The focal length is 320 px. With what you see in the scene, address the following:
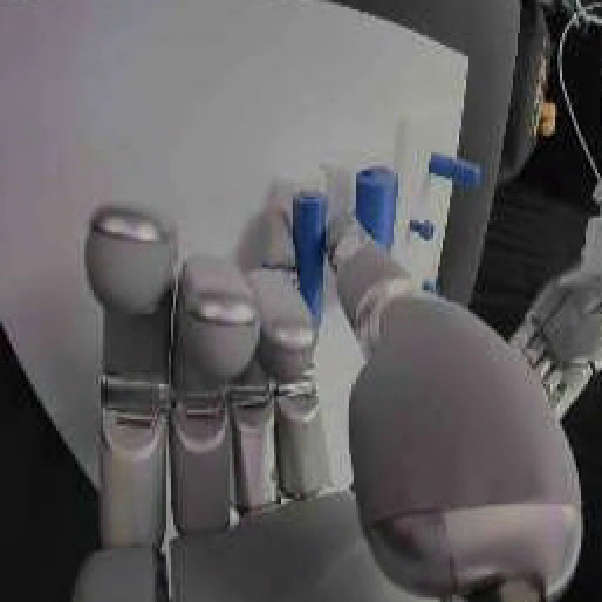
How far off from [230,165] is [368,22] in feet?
0.357

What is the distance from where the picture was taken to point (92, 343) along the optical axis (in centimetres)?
9.6

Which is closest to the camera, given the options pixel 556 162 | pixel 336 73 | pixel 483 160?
pixel 336 73

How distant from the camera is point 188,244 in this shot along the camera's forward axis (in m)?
0.115

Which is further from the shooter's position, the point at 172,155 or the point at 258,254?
the point at 258,254

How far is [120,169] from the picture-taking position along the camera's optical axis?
0.289ft

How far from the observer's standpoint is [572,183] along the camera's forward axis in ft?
6.629

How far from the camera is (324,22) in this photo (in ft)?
0.415

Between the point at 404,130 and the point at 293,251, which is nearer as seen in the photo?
the point at 293,251

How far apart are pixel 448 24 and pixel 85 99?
28.6 centimetres

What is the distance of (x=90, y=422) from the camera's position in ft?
0.332

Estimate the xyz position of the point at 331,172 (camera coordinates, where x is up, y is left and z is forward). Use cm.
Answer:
(5.5, -1.6, 16.2)

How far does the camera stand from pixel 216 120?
10.7 centimetres

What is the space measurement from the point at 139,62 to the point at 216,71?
29 mm

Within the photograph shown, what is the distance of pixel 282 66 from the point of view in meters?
0.119

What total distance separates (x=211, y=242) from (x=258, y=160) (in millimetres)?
34

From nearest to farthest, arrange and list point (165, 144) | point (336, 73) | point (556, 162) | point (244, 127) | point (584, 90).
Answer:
1. point (165, 144)
2. point (244, 127)
3. point (336, 73)
4. point (584, 90)
5. point (556, 162)

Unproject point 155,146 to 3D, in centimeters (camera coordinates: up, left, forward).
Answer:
(4.1, 4.8, 9.4)

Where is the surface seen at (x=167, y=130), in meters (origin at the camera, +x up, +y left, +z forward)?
(0.046, 0.045, 0.095)

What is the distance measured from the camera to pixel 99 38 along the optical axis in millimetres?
69

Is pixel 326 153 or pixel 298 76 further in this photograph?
pixel 326 153

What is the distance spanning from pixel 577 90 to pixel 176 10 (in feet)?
9.819

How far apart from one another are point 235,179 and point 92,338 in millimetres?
72
